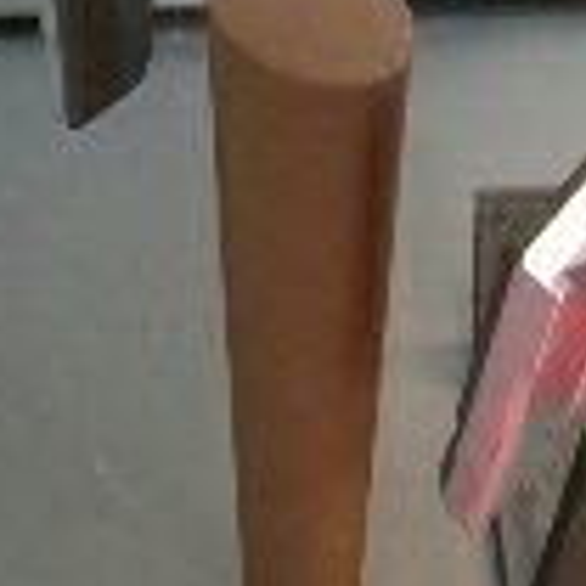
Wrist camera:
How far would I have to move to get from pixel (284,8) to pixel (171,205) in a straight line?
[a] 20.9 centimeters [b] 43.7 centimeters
[a]
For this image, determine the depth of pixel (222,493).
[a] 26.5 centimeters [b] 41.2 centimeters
[a]
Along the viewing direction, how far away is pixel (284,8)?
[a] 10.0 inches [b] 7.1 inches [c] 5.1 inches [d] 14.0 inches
[c]
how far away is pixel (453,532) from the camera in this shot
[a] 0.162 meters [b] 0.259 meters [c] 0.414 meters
[b]
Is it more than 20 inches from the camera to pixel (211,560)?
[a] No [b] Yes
[a]
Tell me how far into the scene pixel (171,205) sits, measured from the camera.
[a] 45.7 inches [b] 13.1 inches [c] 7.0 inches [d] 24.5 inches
[b]
